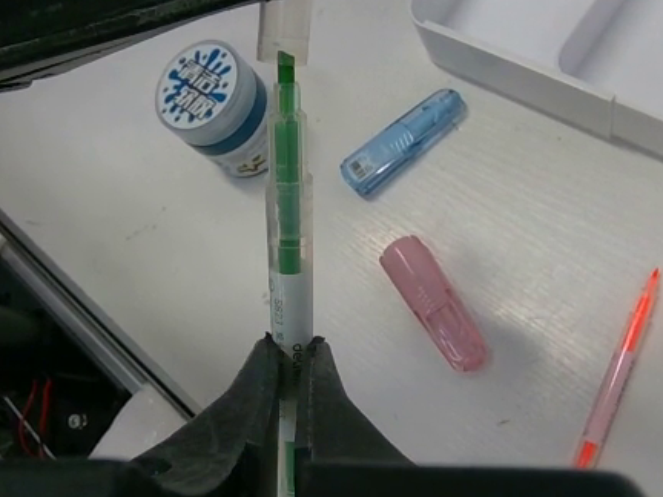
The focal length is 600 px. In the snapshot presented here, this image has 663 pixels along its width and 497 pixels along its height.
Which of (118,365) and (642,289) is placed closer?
(642,289)

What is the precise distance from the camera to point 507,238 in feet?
1.114

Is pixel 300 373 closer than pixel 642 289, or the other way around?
pixel 300 373

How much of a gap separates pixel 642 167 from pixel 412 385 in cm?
16.9

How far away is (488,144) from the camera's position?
361 millimetres

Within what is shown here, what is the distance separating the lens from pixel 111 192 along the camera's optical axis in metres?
0.474

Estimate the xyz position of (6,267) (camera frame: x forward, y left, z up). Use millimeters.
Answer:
(486, 267, -16)

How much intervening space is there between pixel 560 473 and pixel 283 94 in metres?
0.098

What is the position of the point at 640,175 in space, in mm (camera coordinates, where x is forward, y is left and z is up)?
(322, -163, 38)

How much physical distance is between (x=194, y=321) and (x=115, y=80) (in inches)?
9.20

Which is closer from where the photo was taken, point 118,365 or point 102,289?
point 118,365

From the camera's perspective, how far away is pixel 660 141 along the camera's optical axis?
306 mm

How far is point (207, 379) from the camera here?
39.0 centimetres

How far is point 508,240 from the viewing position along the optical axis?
0.339 meters

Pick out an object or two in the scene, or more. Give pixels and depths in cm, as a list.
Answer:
- orange pen (619, 370): 29.5 cm
- blue stick (404, 141): 37.1 cm
- white barrel (292, 306): 13.3 cm
- pink stick (435, 304): 33.4 cm

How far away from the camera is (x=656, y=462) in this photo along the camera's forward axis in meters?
0.280

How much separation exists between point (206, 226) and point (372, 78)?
152mm

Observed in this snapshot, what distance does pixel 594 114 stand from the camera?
1.047 ft
